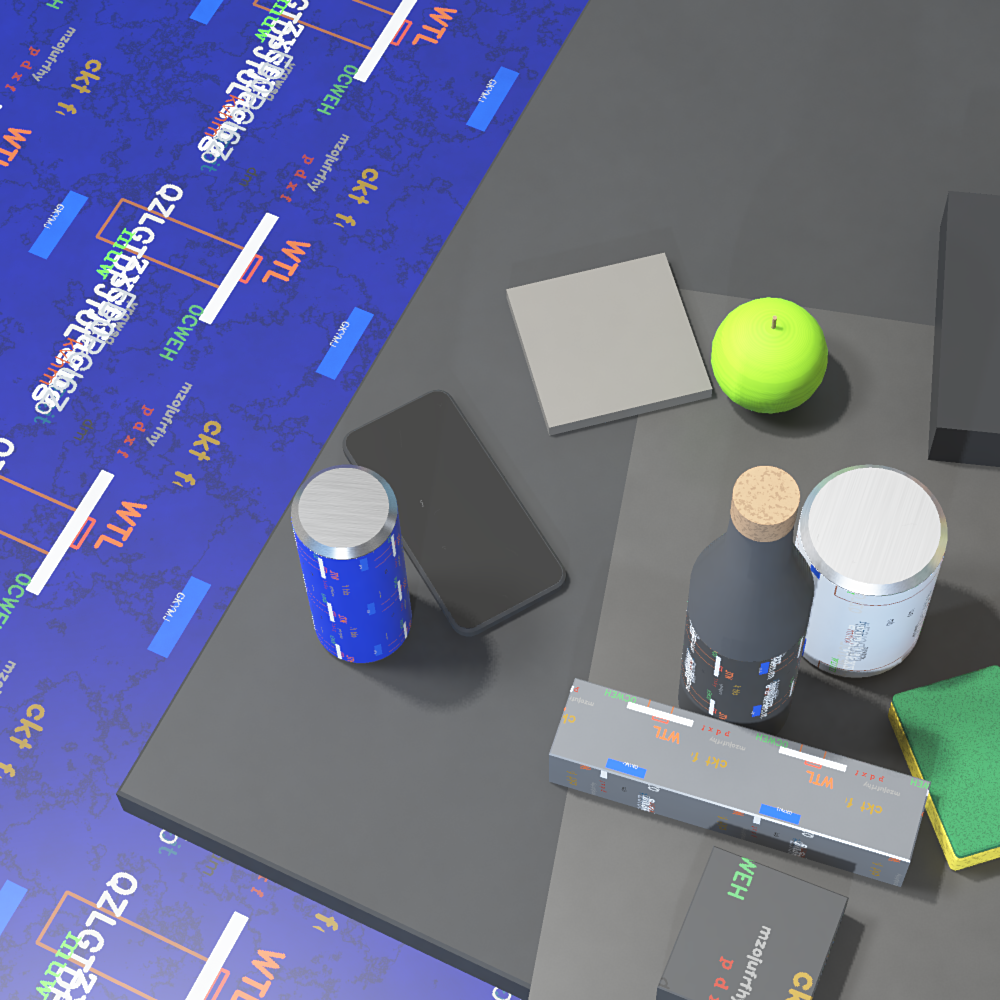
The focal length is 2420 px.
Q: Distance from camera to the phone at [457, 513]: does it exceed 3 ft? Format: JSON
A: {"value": true}
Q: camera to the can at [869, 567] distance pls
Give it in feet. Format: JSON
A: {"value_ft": 3.9}
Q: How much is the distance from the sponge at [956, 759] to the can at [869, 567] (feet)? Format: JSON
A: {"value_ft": 0.4}
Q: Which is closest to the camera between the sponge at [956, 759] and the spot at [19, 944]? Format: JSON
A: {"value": "sponge at [956, 759]"}
